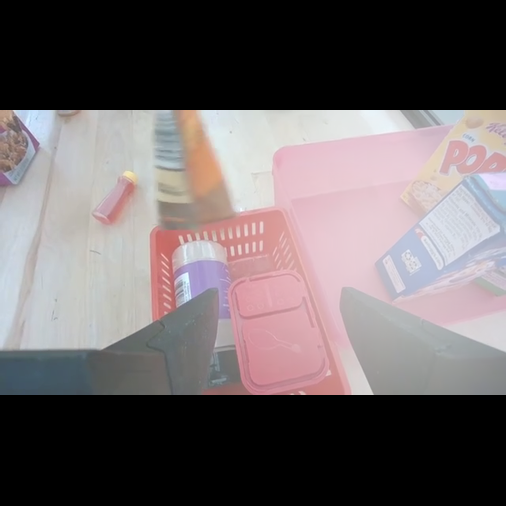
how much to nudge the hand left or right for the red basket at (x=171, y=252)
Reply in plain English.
I'd say 3.2 inches left.

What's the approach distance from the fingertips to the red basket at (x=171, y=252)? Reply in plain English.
4.2 inches ahead.

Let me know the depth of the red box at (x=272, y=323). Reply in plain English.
The depth is 5.6 inches.

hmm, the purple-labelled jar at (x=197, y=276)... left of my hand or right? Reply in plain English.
Left, I think.

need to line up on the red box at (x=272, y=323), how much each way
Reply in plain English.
Move 0.0 inches left and 1.2 inches down to align with the red box at (x=272, y=323).

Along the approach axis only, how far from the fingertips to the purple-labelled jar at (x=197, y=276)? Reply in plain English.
3.2 inches ahead.

